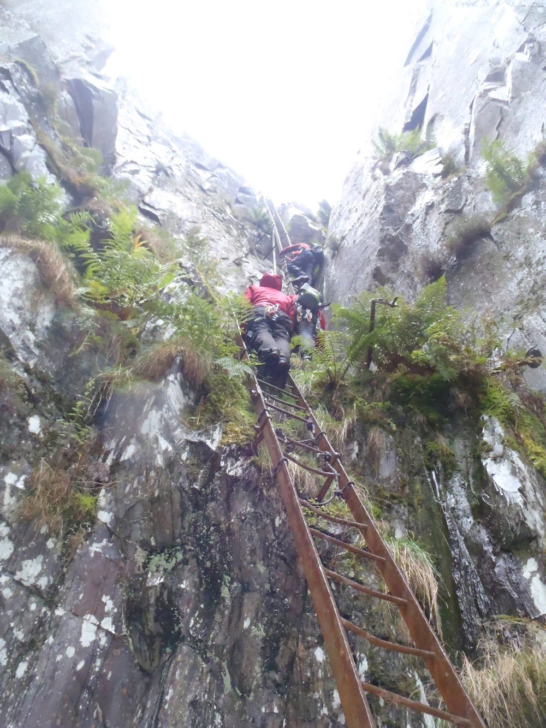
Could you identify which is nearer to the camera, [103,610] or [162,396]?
[103,610]

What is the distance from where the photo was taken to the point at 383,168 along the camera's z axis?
34.4 ft

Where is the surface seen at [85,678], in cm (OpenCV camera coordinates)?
(-125, 210, 276)

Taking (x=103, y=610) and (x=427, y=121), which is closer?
(x=103, y=610)

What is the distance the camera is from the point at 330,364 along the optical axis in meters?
5.32

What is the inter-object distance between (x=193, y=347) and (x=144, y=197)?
6.35 metres

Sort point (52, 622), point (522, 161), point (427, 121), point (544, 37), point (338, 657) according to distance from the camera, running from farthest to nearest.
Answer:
point (427, 121)
point (544, 37)
point (522, 161)
point (52, 622)
point (338, 657)

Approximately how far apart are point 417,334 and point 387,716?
11.8 ft

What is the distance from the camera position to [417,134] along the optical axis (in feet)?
33.8

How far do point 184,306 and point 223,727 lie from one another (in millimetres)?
3839

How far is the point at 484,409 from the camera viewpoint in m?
4.29

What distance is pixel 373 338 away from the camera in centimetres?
491

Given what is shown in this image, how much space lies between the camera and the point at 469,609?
325 centimetres

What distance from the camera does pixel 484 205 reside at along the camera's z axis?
653 cm

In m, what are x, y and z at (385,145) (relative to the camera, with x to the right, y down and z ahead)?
(2.92, -5.66, 10.70)

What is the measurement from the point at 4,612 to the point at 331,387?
3.91 m

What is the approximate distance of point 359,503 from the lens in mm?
3445

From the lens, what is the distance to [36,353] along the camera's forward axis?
154 inches

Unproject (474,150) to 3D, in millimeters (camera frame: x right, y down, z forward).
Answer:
(3793, -4014, 7766)

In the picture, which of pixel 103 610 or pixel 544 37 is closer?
pixel 103 610

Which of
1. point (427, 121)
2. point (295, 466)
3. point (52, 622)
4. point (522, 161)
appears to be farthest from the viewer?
point (427, 121)

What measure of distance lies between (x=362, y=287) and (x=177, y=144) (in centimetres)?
1326

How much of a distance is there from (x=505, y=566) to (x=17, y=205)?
5998 mm
